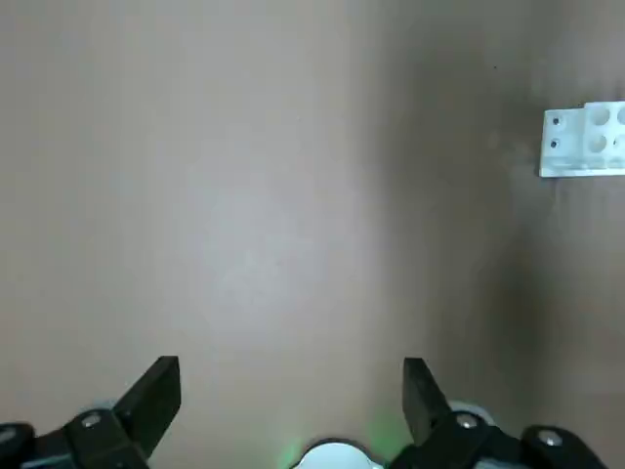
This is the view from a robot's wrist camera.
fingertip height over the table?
I'd estimate 46.8 cm.
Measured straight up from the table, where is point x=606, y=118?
It's 9.4 cm up.
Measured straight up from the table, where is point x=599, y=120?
Its height is 9.2 cm.
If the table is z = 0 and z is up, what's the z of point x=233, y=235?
It's 0.0 cm up.
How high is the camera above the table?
It's 60.8 cm up.
